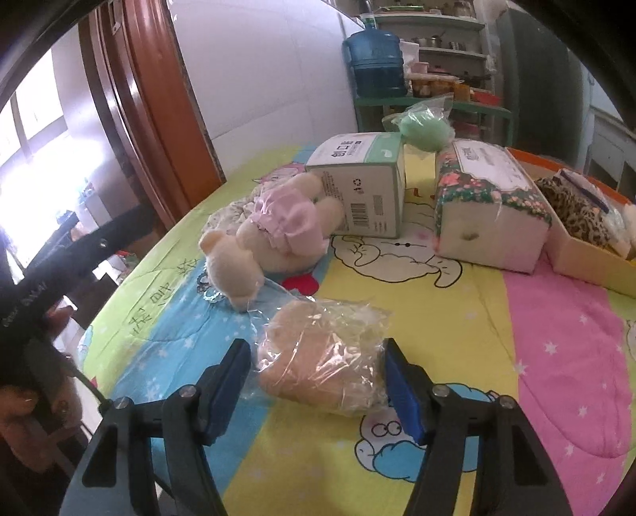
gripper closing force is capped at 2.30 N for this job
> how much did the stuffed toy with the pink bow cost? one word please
unknown
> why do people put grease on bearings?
grease cuts friction and wear so the bearing turns smoothly and lasts longer.
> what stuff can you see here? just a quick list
plush toy, cartons, tissue pack, plastic-wrapped item, water jug, patterned tablecloth, gripper
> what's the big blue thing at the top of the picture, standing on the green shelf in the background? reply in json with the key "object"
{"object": "water jug"}
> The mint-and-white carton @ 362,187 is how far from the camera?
About 15.9 centimetres from the camera.
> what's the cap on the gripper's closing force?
2.30 N
